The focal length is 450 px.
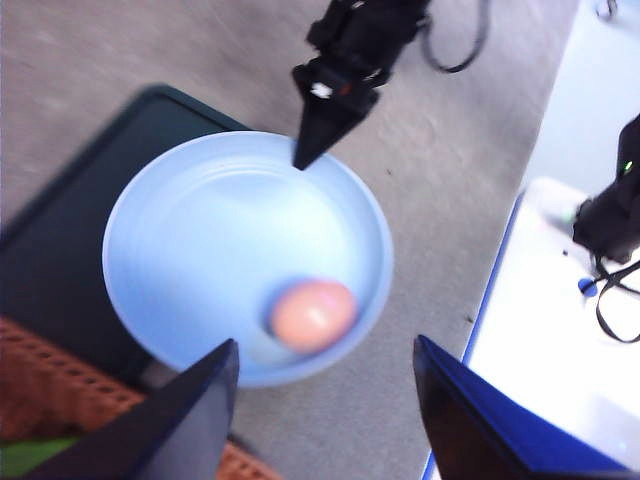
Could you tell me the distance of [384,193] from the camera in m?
0.463

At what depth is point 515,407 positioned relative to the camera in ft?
0.287

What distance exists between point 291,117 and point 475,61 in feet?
0.849

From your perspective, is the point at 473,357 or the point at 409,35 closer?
the point at 409,35

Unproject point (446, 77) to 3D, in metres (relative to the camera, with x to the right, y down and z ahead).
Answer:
(0.138, -0.197, 0.555)

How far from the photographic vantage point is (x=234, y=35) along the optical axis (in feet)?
1.730

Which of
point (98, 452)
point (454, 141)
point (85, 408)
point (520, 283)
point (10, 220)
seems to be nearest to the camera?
point (98, 452)

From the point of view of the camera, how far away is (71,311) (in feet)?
1.169

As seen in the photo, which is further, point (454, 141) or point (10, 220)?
point (454, 141)

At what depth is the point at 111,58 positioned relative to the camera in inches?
19.10

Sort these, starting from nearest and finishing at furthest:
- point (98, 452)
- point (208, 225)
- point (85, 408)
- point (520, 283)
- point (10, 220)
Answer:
1. point (98, 452)
2. point (85, 408)
3. point (208, 225)
4. point (10, 220)
5. point (520, 283)

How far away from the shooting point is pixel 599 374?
406 mm

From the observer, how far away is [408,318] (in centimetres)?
40.6

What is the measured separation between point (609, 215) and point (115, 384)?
42.9 cm

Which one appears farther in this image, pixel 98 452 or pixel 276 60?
pixel 276 60

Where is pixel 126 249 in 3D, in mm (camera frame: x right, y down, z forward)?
(-142, 7, 313)

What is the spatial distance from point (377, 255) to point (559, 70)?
425 millimetres

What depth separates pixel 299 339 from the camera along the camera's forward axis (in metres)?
0.310

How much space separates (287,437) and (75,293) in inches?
7.93

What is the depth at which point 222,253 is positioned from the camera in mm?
348

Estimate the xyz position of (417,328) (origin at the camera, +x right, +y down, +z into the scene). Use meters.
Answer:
(0.075, 0.079, 0.403)

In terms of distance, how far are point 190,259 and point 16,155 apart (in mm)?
217

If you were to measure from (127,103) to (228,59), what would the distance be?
12.1cm
